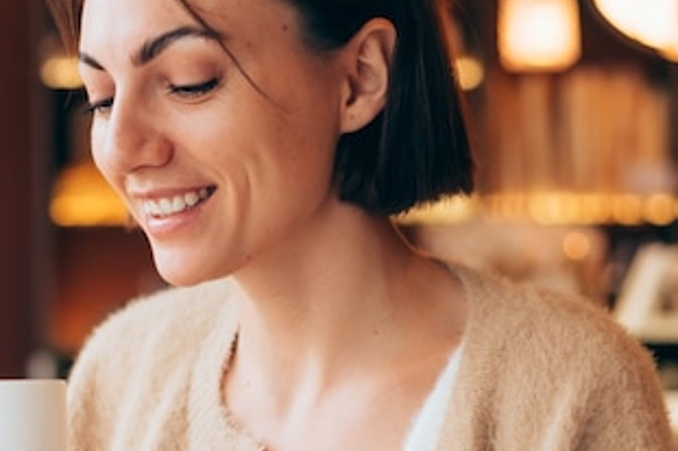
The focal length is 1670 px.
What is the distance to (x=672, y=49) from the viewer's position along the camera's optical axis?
3354 mm

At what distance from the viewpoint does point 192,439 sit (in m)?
1.42

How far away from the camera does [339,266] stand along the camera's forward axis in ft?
4.48

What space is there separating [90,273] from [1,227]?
0.45 m

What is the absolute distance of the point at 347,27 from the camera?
131 centimetres

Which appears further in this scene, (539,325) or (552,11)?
(552,11)

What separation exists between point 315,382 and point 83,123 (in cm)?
318

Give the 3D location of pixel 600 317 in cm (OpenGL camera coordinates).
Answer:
(20, -7, -133)

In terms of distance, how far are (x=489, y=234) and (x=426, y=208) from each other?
3355 mm

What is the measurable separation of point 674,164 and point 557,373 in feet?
13.3

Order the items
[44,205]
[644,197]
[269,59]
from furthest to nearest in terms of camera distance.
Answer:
[644,197] → [44,205] → [269,59]

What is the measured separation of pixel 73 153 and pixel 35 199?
198mm

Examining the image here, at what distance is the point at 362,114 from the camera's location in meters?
1.35

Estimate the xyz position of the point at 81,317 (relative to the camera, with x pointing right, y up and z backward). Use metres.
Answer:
(-0.73, -0.26, -4.73)

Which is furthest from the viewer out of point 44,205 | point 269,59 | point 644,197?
point 644,197

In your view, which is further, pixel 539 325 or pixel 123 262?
pixel 123 262

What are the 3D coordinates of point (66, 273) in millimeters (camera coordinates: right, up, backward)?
(-770, -135, -4693)

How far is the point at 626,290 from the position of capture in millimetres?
5083

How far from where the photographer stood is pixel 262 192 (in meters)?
1.25

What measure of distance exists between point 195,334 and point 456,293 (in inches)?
10.3

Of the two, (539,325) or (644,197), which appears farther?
(644,197)

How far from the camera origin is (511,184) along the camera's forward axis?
5.09 m

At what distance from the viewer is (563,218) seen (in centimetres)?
511
